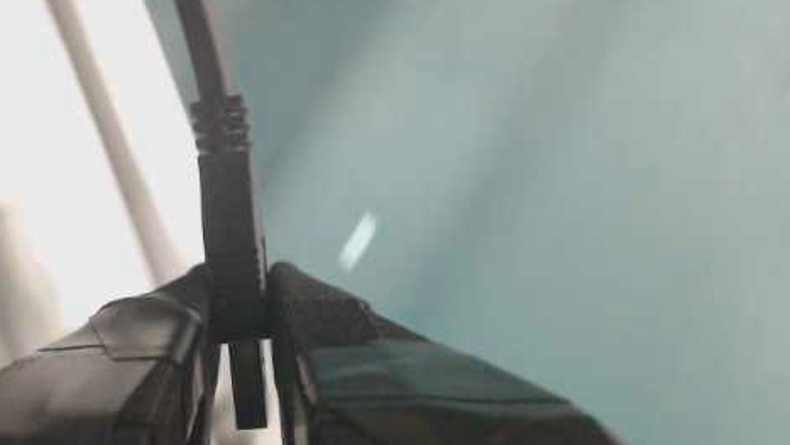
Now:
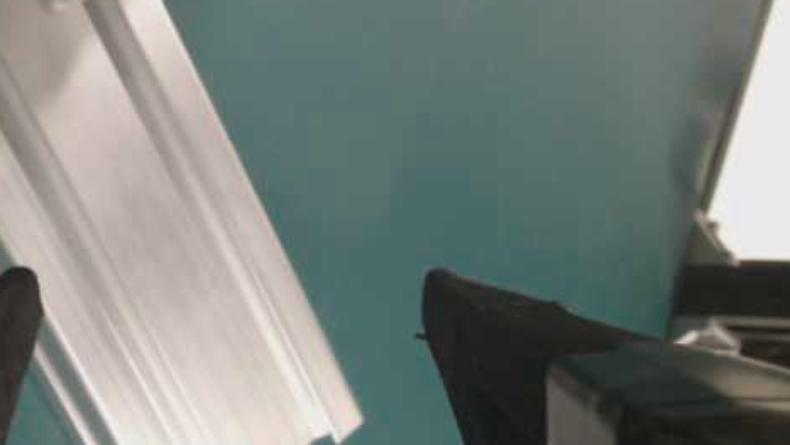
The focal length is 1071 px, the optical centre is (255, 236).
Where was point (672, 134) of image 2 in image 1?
out of view
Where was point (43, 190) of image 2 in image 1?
out of view
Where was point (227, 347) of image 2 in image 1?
out of view
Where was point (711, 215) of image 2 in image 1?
out of view
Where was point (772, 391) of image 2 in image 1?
on the gripper
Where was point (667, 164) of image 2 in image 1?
out of view
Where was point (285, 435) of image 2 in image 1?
out of view
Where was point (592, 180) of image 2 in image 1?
out of view
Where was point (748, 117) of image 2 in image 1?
out of view
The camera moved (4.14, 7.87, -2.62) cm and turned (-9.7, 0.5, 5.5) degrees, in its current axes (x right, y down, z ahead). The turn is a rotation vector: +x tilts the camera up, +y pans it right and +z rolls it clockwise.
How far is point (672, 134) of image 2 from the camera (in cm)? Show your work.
Same point in image 1: out of view, so can't triangulate
Depth ≈ 38.4 cm
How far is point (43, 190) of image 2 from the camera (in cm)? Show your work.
Same point in image 1: out of view, so can't triangulate
Depth ≈ 22.3 cm
